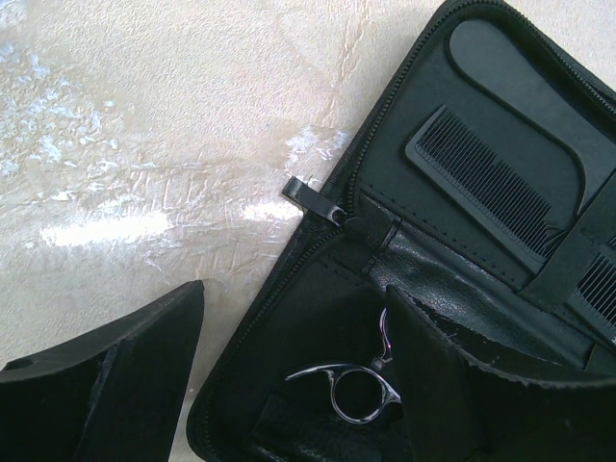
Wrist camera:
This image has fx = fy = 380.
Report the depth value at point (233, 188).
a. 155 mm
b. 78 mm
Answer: a
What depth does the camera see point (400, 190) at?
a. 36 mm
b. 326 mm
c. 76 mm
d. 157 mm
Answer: d
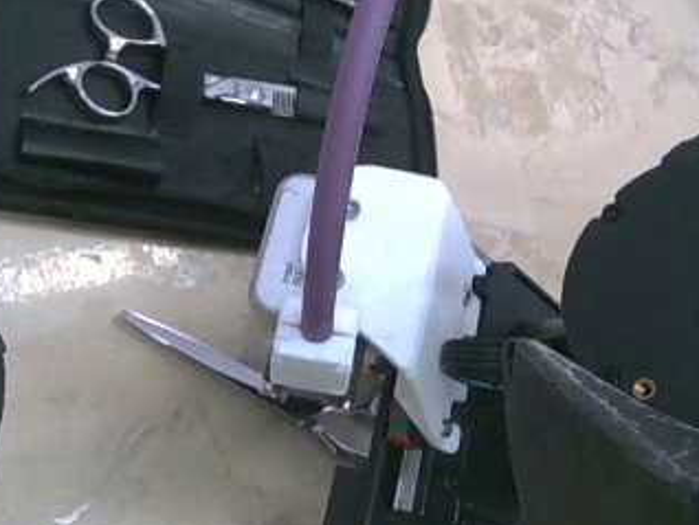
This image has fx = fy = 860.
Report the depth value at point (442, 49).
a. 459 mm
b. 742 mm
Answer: a
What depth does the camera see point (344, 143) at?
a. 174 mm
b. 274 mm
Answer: a
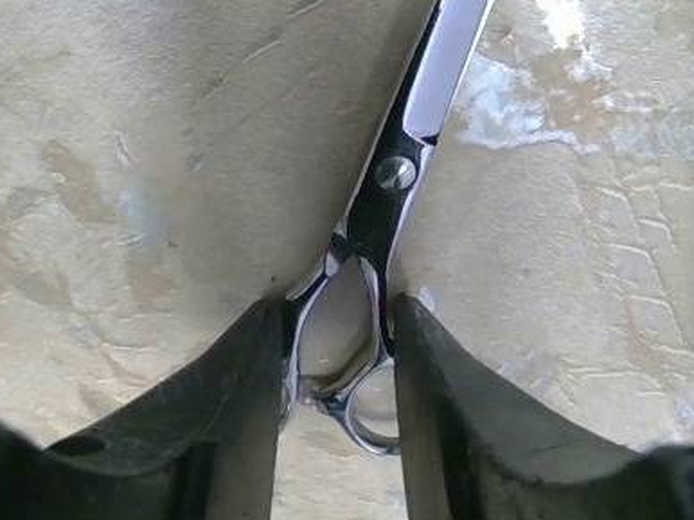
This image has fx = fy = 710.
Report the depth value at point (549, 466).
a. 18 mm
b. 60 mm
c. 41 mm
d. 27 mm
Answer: c
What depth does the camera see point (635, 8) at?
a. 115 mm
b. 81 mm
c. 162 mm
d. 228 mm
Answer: a
